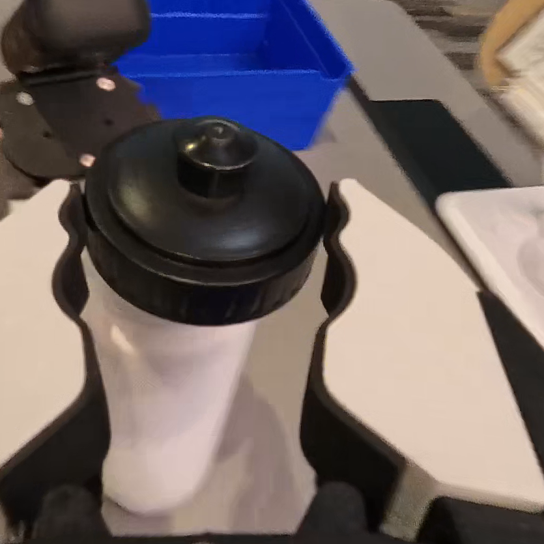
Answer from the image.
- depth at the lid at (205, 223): 12.4 cm
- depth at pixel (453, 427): 7.5 cm
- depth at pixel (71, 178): 23.8 cm
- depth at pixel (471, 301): 9.5 cm
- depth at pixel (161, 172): 12.9 cm
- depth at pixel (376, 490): 7.4 cm
